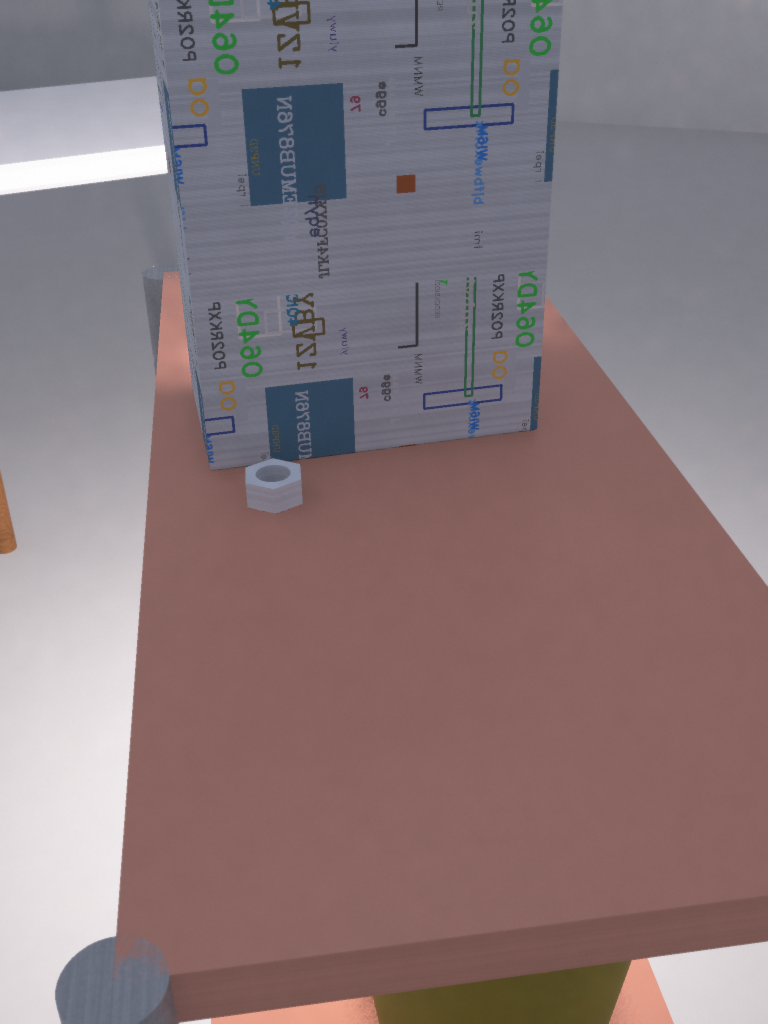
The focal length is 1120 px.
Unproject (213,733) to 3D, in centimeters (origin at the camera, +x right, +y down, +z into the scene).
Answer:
(-3.7, 4.8, 24.5)

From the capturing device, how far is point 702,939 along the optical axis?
0.688 ft

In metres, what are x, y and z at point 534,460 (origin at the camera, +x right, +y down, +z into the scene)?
(0.047, -0.016, 0.349)

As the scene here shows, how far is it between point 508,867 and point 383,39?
8.21 inches

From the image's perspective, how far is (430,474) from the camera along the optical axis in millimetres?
342

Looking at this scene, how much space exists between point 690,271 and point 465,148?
2.02 meters

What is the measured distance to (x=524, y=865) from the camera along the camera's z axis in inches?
8.37

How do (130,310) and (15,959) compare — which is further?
(130,310)

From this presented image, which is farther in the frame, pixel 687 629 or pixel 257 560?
pixel 257 560

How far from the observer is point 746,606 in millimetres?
282

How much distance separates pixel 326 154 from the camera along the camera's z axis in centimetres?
30.5

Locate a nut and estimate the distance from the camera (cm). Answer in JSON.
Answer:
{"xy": [273, 486], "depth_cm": 32.0}

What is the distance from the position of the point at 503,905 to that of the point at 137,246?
235.3 cm

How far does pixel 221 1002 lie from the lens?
0.20 metres

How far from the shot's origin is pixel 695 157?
9.734ft

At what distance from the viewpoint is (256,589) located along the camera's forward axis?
292mm

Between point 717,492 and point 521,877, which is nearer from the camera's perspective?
point 521,877

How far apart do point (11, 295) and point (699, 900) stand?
2155 mm
